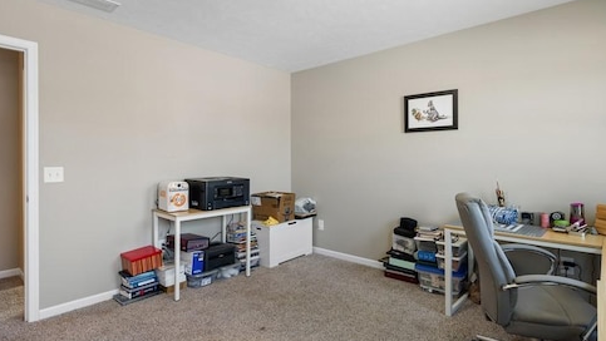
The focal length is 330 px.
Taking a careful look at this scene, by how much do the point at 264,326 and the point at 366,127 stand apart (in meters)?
2.25

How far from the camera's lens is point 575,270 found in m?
2.44

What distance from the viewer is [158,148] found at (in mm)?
3197

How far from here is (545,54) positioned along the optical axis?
2.47 metres

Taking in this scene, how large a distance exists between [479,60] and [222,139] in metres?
2.72

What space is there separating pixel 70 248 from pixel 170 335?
113 centimetres

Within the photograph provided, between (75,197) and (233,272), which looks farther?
(233,272)

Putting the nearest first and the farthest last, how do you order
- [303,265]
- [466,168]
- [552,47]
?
[552,47], [466,168], [303,265]

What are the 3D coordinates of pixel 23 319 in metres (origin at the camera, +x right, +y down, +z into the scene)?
(-2.06, 1.09, 2.56)

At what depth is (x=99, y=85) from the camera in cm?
280

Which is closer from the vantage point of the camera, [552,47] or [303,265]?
[552,47]

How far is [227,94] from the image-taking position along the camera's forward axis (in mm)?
3728

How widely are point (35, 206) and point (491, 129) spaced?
3.69 m

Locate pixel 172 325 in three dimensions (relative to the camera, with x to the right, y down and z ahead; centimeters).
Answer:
(-94, 112, 247)

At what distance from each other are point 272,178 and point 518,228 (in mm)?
2753

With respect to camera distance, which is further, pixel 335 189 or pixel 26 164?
pixel 335 189

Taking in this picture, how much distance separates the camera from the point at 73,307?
8.94ft

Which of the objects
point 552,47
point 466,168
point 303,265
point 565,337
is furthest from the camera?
point 303,265

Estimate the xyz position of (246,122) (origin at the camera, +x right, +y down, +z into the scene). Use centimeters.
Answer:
(-67, -59, 394)

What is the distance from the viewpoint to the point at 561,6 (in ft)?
7.79

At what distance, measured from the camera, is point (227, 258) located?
3279 millimetres

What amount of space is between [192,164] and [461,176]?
2.66m

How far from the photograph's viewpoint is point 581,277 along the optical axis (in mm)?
2421
